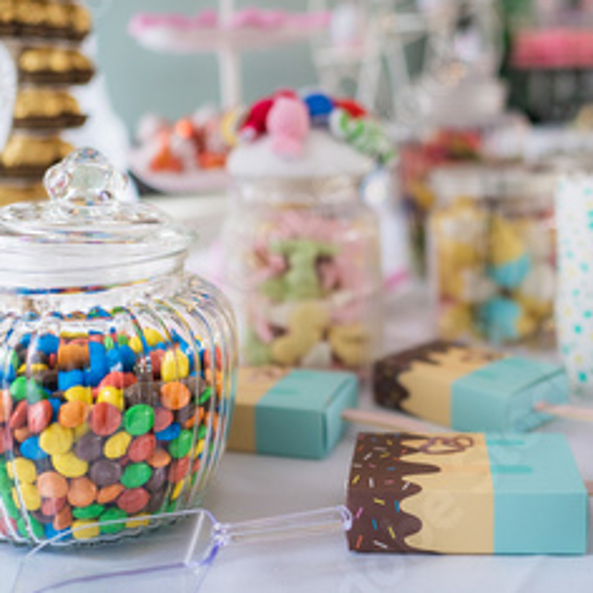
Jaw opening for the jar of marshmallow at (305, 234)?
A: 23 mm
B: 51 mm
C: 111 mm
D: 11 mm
C
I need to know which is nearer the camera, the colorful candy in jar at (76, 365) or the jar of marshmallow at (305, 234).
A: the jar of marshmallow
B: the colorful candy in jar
B
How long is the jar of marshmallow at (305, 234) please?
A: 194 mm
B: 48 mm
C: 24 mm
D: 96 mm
A
